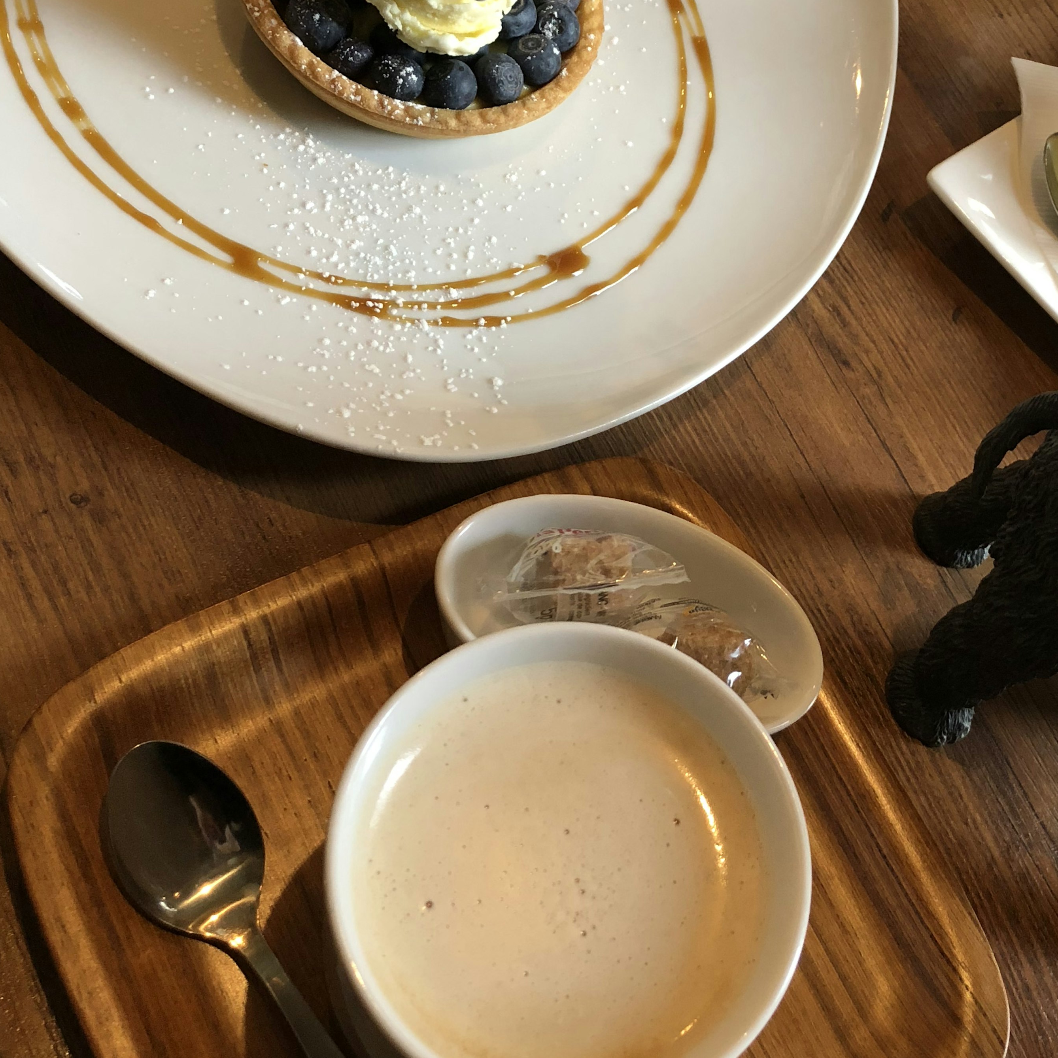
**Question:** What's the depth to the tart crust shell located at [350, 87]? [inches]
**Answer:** 15.9 inches

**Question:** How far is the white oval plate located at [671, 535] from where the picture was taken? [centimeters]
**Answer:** 37.9 centimeters

